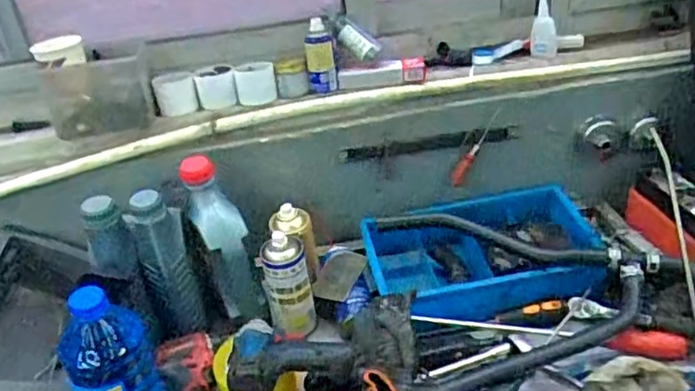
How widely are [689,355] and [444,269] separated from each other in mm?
361

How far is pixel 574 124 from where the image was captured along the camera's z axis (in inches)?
41.67

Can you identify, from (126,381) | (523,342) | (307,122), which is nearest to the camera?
(126,381)

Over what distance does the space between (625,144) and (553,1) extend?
0.286 m

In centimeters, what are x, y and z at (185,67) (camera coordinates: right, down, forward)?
(-26.5, -21.0, 100.5)

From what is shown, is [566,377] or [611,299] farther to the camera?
[611,299]

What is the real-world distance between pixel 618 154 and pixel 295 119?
599 millimetres

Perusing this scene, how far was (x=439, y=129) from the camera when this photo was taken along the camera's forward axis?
996 millimetres

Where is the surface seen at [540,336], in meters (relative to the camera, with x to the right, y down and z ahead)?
(0.270, 0.197, 0.860)

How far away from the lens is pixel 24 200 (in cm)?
100.0

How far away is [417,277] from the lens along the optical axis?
98.8 centimetres

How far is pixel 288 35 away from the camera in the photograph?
0.916m

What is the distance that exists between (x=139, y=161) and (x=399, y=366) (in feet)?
1.722

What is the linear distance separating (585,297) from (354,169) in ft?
1.371

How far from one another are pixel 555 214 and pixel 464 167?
172 mm

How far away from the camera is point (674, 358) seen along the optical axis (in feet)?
2.714

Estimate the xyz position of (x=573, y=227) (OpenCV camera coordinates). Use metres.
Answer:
(0.390, 0.055, 1.059)

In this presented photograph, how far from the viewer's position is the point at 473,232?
0.965 meters

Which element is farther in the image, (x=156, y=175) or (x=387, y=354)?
(x=156, y=175)

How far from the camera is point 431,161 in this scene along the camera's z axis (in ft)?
3.459

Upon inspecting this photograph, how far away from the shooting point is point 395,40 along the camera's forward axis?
1.022 meters

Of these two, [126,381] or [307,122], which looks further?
[307,122]

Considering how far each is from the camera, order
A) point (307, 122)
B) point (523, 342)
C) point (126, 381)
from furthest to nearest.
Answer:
point (307, 122) > point (523, 342) > point (126, 381)
